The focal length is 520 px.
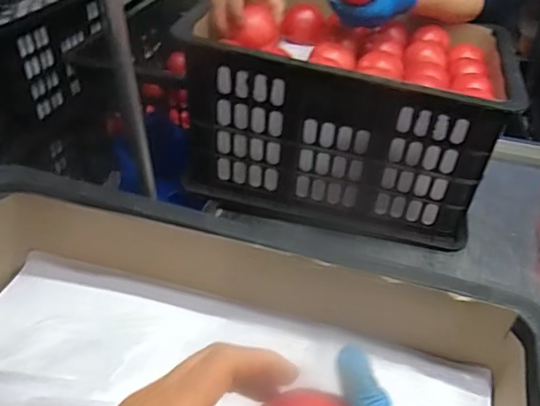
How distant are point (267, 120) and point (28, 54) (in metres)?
0.696

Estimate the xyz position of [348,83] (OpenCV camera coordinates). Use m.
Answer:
(0.107, -0.157, 0.694)

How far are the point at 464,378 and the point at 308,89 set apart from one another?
43.8cm

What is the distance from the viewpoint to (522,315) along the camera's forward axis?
37.6 cm

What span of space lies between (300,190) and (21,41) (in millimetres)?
732

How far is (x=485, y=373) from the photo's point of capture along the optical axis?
0.422 meters

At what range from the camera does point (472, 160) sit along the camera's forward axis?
731 mm

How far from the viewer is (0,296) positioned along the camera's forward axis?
47.4 cm

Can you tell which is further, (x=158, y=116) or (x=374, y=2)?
(x=158, y=116)

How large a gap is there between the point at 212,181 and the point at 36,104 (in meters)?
0.625

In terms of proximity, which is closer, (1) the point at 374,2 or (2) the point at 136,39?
(1) the point at 374,2

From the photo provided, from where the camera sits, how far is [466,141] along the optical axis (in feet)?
2.315

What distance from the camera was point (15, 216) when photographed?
0.476 m

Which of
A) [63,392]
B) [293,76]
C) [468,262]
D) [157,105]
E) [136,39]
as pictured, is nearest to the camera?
[63,392]

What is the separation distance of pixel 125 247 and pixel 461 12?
0.648 metres

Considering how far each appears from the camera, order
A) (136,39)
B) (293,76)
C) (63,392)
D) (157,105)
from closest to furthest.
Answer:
(63,392)
(293,76)
(157,105)
(136,39)

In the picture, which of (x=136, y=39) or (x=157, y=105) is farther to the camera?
(x=136, y=39)

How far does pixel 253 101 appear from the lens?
0.758m

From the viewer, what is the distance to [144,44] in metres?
1.456

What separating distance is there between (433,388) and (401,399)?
3.2 centimetres

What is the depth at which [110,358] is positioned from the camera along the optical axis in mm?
421

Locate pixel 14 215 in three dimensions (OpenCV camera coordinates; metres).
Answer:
(-0.214, 0.012, 0.475)

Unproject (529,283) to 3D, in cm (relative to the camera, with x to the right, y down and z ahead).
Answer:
(40.5, 12.5, 76.0)
